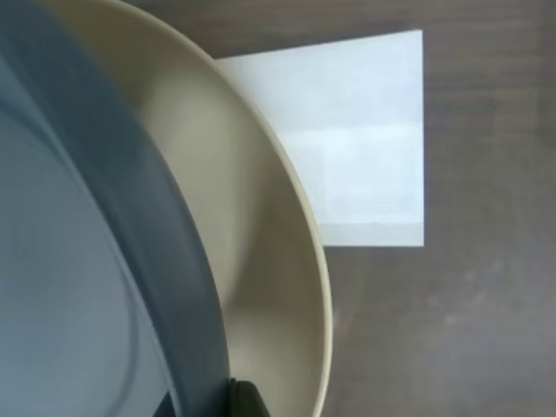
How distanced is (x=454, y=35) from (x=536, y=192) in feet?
0.188

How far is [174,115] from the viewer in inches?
7.57

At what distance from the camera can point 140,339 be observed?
12.9 cm

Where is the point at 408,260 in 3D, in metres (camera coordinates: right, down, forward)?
(0.046, 0.019, 0.192)

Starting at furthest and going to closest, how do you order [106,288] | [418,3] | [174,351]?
[418,3]
[106,288]
[174,351]

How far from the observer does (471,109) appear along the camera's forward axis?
0.179m

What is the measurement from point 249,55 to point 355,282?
93 mm

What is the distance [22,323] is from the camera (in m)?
0.139

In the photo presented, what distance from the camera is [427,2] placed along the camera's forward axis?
0.579 ft

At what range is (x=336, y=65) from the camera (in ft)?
0.607

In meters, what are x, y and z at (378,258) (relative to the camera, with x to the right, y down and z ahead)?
(0.036, 0.019, 0.194)

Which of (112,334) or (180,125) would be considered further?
(180,125)

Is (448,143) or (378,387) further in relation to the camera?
(378,387)

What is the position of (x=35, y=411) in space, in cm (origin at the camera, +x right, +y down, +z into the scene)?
(-7.5, 6.3, 14.7)

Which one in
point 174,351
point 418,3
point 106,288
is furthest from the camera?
point 418,3

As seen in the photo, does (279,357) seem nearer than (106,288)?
No

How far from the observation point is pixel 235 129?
188 millimetres

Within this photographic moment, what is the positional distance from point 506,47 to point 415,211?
58 mm

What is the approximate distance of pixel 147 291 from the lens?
7.2 cm

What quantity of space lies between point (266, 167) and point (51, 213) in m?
0.084

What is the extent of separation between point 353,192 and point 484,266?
5.0 centimetres

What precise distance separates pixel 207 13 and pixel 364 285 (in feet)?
0.388

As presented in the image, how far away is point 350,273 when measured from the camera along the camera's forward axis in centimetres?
19.8
